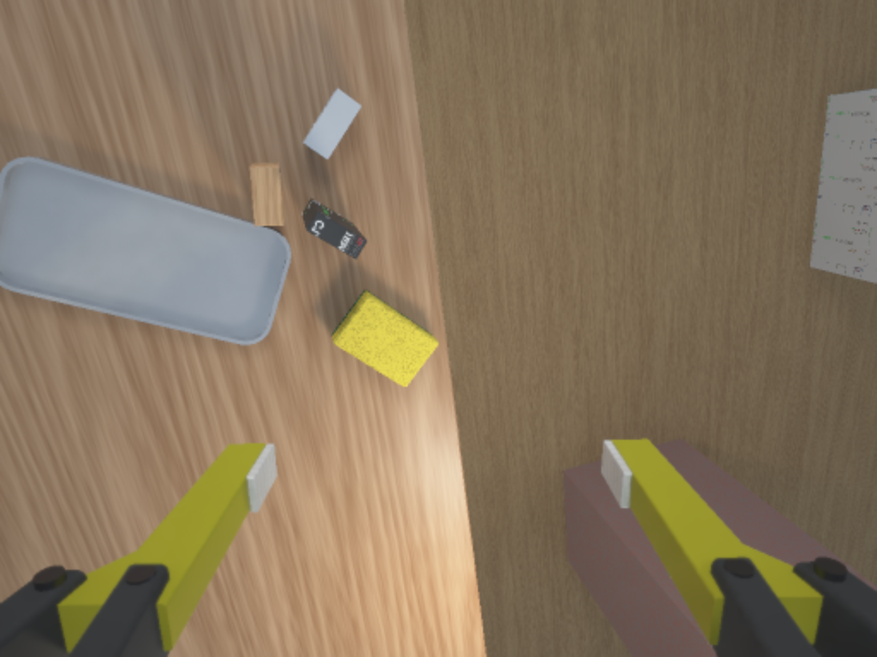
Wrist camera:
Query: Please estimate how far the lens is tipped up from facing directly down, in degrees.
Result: 24
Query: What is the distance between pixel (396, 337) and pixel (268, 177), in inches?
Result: 8.2
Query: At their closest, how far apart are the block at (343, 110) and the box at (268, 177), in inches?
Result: 1.1
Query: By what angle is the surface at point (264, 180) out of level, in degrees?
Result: 0
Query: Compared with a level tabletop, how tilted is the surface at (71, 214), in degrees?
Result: 0
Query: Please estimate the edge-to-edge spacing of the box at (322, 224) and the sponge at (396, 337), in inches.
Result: 2.3
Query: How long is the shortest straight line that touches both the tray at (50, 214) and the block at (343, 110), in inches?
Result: 3.2
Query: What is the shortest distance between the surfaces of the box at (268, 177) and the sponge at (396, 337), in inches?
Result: 4.3
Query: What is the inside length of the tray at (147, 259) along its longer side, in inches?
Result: 9.2
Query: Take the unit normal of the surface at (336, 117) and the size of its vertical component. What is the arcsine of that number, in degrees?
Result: 90
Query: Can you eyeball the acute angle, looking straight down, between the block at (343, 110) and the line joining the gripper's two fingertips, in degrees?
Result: 54
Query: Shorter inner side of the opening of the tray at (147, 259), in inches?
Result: 4.4
